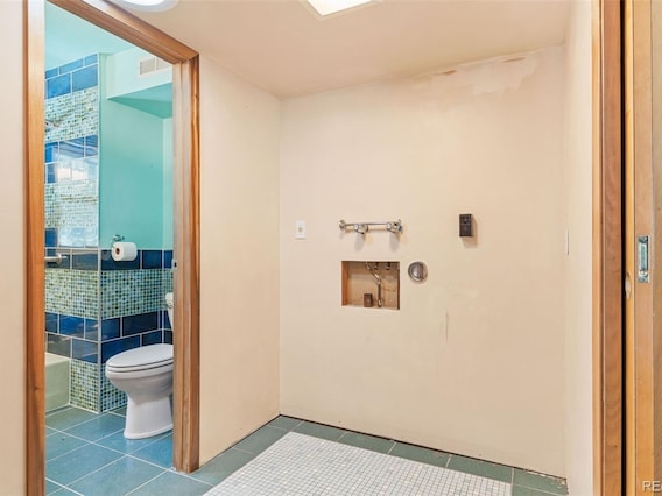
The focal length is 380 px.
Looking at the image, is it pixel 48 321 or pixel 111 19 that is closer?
pixel 111 19

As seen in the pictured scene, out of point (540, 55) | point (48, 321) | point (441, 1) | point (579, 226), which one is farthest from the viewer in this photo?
point (48, 321)

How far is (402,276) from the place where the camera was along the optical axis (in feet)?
7.46

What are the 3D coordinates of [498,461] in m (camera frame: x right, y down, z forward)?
(0.90, 1.15, 2.02)

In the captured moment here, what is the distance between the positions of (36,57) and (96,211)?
5.27 feet

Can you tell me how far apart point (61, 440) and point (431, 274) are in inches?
94.2

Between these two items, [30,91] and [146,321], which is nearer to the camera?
[30,91]

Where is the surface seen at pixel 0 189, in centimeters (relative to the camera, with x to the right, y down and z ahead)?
(-107, -19, 129)

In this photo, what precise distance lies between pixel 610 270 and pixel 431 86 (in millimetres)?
1625

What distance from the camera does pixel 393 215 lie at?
2.30 m

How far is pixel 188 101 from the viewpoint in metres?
2.00

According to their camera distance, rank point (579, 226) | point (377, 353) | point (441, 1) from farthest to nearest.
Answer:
point (377, 353) → point (441, 1) → point (579, 226)

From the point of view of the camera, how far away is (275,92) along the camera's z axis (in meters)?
2.56

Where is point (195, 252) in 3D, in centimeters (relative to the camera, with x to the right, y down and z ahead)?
(-70, 2, 201)

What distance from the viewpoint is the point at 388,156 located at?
2.32 meters

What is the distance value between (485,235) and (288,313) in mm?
1384

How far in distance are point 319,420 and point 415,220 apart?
1.45 meters

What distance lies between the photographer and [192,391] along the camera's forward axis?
2002mm

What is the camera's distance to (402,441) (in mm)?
2255

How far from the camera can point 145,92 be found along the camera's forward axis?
2.69m

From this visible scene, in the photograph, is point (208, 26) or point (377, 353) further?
point (377, 353)

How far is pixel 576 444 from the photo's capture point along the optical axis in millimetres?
1444

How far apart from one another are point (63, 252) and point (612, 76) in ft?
10.9
